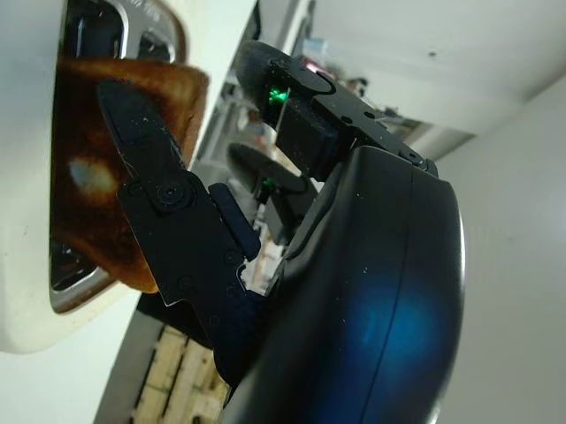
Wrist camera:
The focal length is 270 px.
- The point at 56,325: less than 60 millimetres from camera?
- No.
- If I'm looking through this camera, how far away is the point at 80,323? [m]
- 0.131 metres.
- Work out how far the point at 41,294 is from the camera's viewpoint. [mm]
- 100 millimetres.
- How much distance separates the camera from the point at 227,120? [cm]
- 304.9 centimetres.
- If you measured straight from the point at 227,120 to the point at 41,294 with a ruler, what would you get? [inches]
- 124.2 inches.
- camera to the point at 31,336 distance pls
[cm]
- 10.2 centimetres.
